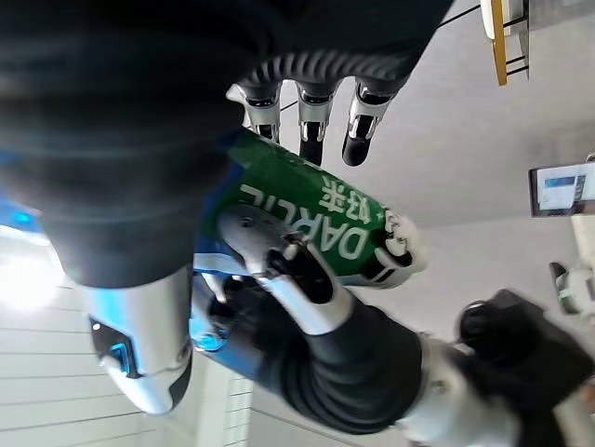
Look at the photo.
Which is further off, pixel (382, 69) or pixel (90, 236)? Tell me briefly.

For pixel (382, 69) versus pixel (90, 236), the deeper object is pixel (382, 69).

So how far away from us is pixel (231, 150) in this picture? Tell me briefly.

In this image, the depth of pixel (231, 150) is roughly 13.4cm.

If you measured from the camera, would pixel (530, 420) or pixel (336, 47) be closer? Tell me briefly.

Measured from the camera, the closer of pixel (530, 420) and pixel (336, 47) is pixel (336, 47).

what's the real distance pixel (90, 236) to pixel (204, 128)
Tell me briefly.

Measured in 3D, the distance from pixel (90, 236) to pixel (204, 128) is 3.5cm.

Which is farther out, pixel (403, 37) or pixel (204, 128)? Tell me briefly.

Of pixel (403, 37) and pixel (204, 128), the one sitting further away is pixel (403, 37).

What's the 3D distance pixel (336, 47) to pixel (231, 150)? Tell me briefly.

From pixel (336, 47) to pixel (231, 150) it is 6.1cm.

